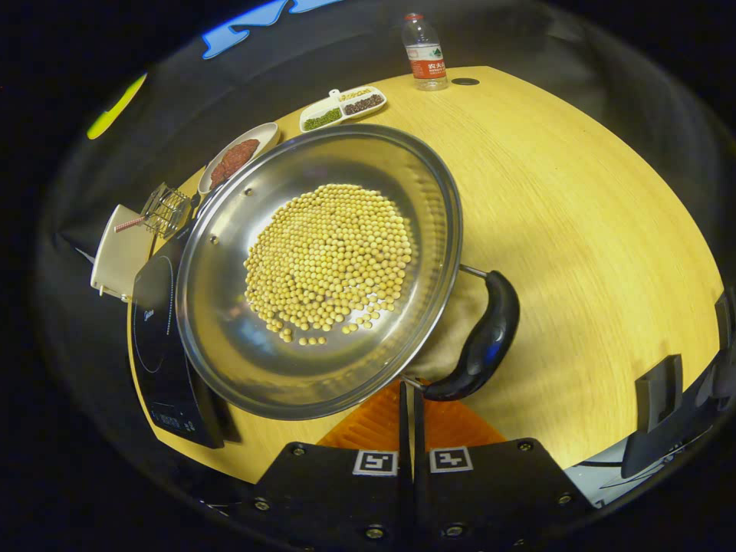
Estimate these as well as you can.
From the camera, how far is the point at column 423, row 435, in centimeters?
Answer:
Close to 7.9 cm.
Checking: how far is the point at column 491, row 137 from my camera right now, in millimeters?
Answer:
Its depth is about 234 mm.
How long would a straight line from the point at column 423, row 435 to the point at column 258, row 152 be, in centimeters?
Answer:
About 46.1 cm apart.
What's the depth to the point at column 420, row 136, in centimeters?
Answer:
That's 27.2 cm.
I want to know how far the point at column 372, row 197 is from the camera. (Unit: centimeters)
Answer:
The camera is 21.9 cm from the point at column 372, row 197.
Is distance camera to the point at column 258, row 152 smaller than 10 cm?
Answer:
nope
